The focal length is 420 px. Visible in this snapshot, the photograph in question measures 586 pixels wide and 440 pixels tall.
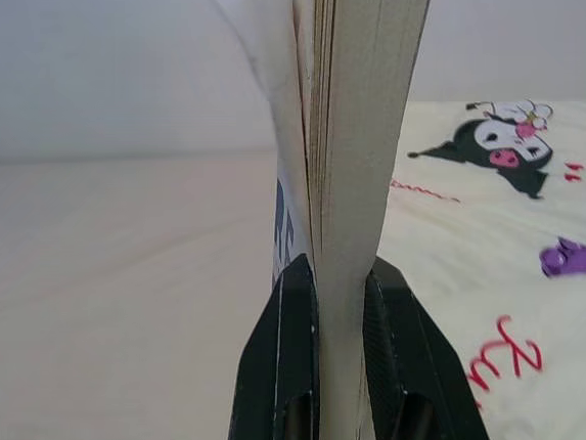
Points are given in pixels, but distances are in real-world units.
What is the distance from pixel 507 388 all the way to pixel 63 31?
3.121ft

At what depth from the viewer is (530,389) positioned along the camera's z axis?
31.3cm

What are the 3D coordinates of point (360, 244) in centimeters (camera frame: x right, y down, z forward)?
(1.3, 0.5, 8.3)

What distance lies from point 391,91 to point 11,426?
1.802ft

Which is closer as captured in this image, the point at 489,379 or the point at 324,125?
the point at 324,125

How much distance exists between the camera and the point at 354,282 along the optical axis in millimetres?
88

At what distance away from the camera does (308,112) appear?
3.08 inches

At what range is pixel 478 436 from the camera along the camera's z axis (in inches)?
2.41

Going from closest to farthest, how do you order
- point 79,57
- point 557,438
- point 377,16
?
point 377,16, point 557,438, point 79,57

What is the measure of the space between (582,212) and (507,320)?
0.892 feet

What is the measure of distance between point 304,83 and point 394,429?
0.064m

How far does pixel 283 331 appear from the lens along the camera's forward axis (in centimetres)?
7.6

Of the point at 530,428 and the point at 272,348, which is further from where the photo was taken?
the point at 530,428

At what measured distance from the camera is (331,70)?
70 millimetres

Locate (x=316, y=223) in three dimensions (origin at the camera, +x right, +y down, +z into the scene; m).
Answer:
(0.005, 0.001, 0.082)

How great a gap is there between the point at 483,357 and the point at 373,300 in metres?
0.303

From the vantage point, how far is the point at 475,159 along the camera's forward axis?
0.656m

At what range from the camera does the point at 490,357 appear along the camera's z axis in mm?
334

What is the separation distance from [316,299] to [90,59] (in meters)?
0.940

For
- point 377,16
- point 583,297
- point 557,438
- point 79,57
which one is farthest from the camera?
point 79,57

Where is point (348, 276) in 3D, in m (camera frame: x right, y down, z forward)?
(0.011, 0.012, 0.087)

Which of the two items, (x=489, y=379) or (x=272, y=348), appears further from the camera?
(x=489, y=379)

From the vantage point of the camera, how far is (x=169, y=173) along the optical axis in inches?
34.08
